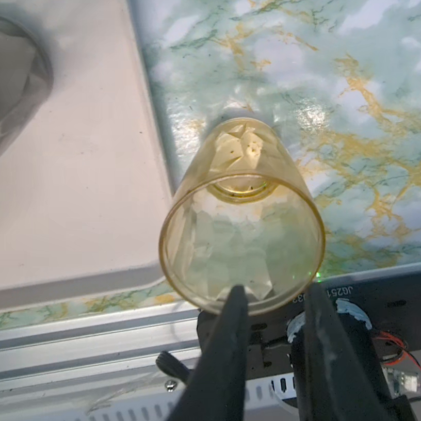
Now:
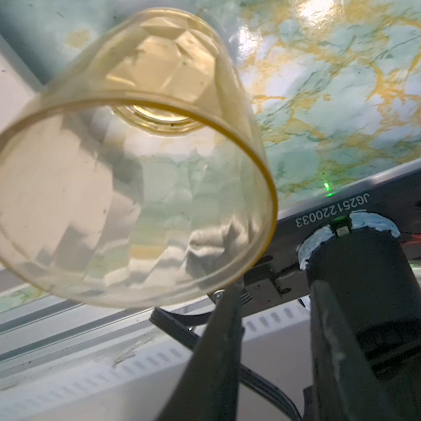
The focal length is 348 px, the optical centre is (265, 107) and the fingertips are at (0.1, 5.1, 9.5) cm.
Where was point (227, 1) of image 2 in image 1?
[293, 124]
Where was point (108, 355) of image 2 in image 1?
[87, 399]
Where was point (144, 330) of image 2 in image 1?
[131, 378]
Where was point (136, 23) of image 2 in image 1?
[238, 125]
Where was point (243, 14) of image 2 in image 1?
[300, 134]
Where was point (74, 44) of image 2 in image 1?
[191, 126]
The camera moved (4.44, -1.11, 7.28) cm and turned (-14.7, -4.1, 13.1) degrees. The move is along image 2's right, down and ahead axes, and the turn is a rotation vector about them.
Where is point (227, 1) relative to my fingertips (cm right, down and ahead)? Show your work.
In image 1: (293, 124)
Lens distortion: small
With the camera's turn undone = (293, 124) rotated by (14.7, 4.1, -13.1) degrees = (312, 24)
Disparity in x = 312 − 227 = 85 px
Pixels from centre = 312 − 265 = 47 px
Depth = (focal length × move right − pixels from centre × move ahead) / disparity = (348 × 4.44 − 47 × 7.28) / 85 = (1545.12 − 342.16) / 85 = 1202.96 / 85 = 14.2 cm
Right of the camera ≈ -1.6 cm
Down from the camera ≈ -4.1 cm
From the fingertips = (right, down, depth) − fingertips = (-1.6, -4.1, 14.2) − (0.1, 5.1, 9.5) = (-1.7, -9.2, 4.7) cm
Would the fingertips close on that exact spot? no
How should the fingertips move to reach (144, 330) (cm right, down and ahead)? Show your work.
In image 1: (131, 378)
Lens distortion: small
With the camera's turn undone = (131, 378) rotated by (14.7, 4.1, -13.1) degrees = (221, 269)
Disparity in x = 221 − 144 = 77 px
Pixels from centre = 221 − 265 = -44 px
Depth = (focal length × move right − pixels from centre × move ahead) / disparity = (348 × 4.44 − (-44) × 7.28) / 77 = (1545.12 − (-320.32)) / 77 = 1865.44 / 77 = 24.2 cm
Right of the camera ≈ -8.5 cm
Down from the camera ≈ 14.5 cm
From the fingertips = (right, down, depth) − fingertips = (-8.5, 14.5, 24.2) − (0.1, 5.1, 9.5) = (-8.6, 9.4, 14.7) cm
Would the fingertips close on that exact spot? no
